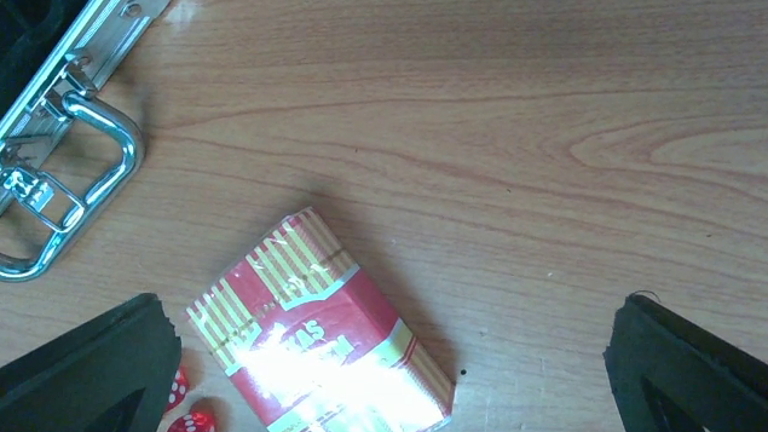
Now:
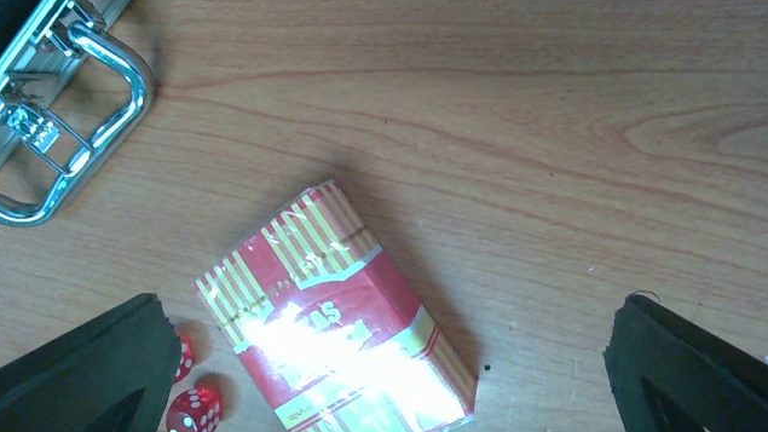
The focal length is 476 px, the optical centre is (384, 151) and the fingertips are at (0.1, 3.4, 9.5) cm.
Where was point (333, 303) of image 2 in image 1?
[316, 321]
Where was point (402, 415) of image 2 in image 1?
[386, 422]
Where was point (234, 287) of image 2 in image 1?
[223, 312]
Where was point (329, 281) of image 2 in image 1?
[311, 301]
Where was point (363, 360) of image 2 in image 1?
[346, 373]
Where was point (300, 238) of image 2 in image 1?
[282, 263]
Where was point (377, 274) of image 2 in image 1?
[355, 291]
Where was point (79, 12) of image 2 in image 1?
[71, 81]
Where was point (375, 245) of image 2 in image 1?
[353, 264]
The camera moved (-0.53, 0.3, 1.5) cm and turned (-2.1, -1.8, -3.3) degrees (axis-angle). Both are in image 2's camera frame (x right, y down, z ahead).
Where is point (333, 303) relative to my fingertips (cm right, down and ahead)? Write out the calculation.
In image 1: (316, 321)
Lens distortion: small
Corrected for the turn = (316, 321) rotated by (2.1, 1.8, 3.3) degrees = (323, 297)
Disparity in x = 323 - 333 = -10 px
Pixels from centre = 323 - 384 = -61 px
Depth = (focal length × move right - pixels from centre × move ahead) / disparity = (476 × (-0.53) - (-61) × 1.5) / (-10) = (-252.28 - (-91.5)) / (-10) = -160.78 / (-10) = 16.1 cm
Right of the camera = (x - centre x) × depth / focal length = (333 - 384) × 16.1 / 476 = -1.7 cm
Down from the camera = (y - centre y) × depth / focal length = (303 - 151) × 16.1 / 476 = 5.1 cm
Offset = (right, down, depth) - fingertips = (-1.7, 5.1, 16.1) - (0.1, 3.4, 9.5) = (-1.8, 1.7, 6.6) cm
Would closing now pinch that exact spot? no
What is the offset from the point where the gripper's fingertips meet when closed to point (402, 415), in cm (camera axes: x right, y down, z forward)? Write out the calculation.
In image 1: (386, 422)
Lens distortion: small
Corrected for the turn = (386, 422) rotated by (2.1, 1.8, 3.3) degrees = (386, 399)
Disparity in x = 386 - 402 = -16 px
Pixels from centre = 386 - 384 = 2 px
Depth = (focal length × move right - pixels from centre × move ahead) / disparity = (476 × (-0.53) - 2 × 1.5) / (-16) = (-252.28 - 3) / (-16) = -255.28 / (-16) = 16.0 cm
Right of the camera = (x - centre x) × depth / focal length = (402 - 384) × 16.0 / 476 = 0.6 cm
Down from the camera = (y - centre y) × depth / focal length = (415 - 151) × 16.0 / 476 = 8.9 cm
Offset = (right, down, depth) - fingertips = (0.6, 8.9, 16.0) - (0.1, 3.4, 9.5) = (0.5, 5.5, 6.5) cm
Would closing now pinch that exact spot? no
